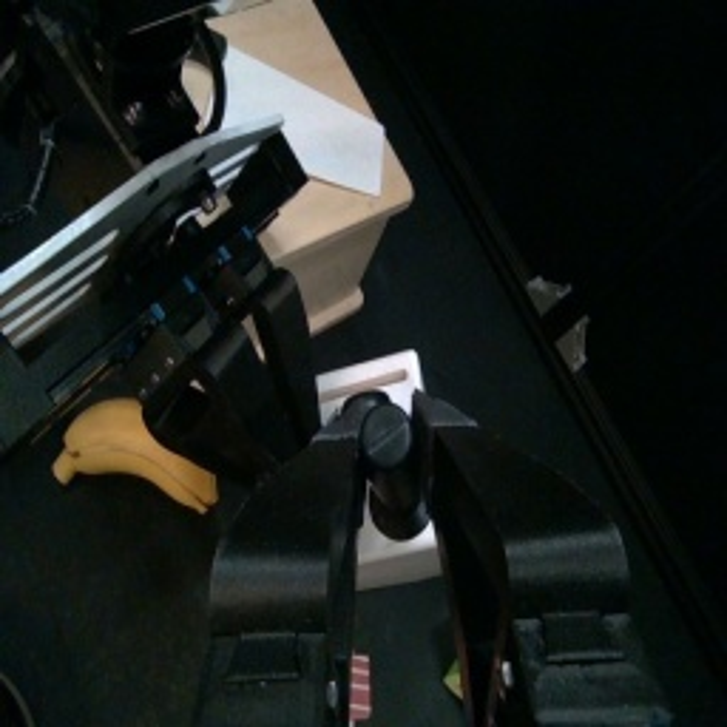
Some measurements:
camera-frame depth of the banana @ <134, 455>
~9.5 inches
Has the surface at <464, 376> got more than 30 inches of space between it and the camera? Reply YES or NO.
NO
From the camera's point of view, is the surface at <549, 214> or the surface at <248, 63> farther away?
the surface at <549, 214>
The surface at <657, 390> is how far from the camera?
~13.5 inches
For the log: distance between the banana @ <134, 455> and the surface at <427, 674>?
~7.9 inches
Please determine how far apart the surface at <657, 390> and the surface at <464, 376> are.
~5.8 inches
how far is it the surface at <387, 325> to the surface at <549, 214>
~6.1 inches
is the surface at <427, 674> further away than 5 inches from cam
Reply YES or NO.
YES
